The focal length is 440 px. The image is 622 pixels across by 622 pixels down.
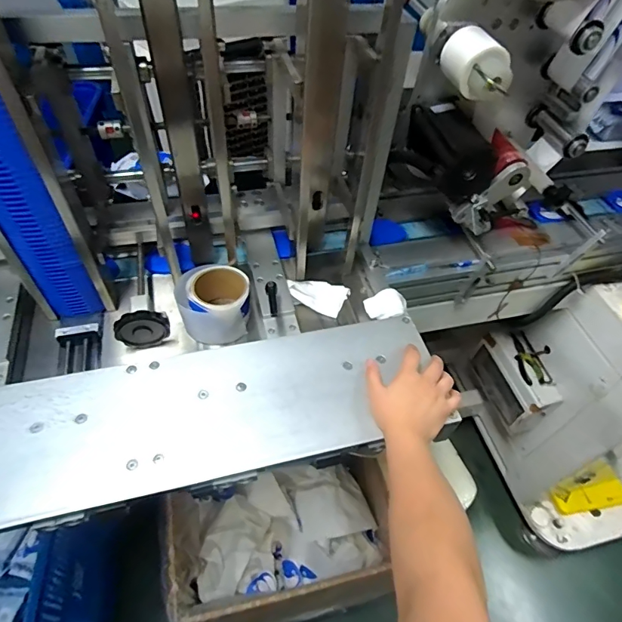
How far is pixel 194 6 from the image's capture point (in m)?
0.504

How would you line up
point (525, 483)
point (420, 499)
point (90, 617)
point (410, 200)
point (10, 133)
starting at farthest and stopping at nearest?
point (525, 483) → point (90, 617) → point (410, 200) → point (10, 133) → point (420, 499)

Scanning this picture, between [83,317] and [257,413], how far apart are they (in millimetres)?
331

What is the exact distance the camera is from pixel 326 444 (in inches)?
21.01

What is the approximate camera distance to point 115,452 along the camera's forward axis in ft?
1.697

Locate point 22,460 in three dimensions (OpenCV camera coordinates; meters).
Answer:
(-0.333, 0.173, 0.502)

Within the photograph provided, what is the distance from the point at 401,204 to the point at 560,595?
4.072 feet

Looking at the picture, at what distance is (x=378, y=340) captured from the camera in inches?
25.39

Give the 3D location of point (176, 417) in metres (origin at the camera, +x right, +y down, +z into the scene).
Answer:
(-0.170, 0.135, 0.551)

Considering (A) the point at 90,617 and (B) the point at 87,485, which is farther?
(A) the point at 90,617

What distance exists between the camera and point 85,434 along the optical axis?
532 millimetres

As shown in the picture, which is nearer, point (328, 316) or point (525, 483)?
point (328, 316)

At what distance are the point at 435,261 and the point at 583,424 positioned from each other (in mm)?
597

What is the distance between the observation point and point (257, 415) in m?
0.556

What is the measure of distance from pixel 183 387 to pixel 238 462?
0.423 ft

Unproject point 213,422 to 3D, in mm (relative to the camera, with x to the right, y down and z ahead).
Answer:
(-123, 141, 550)

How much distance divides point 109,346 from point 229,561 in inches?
27.90

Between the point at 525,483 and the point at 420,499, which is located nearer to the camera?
the point at 420,499

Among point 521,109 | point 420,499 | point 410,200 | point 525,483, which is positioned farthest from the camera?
point 525,483

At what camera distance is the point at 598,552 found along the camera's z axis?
1.302 meters

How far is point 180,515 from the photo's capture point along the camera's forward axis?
103.0 cm

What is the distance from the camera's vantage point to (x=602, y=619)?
4.052 ft

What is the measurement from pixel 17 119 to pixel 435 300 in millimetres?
716
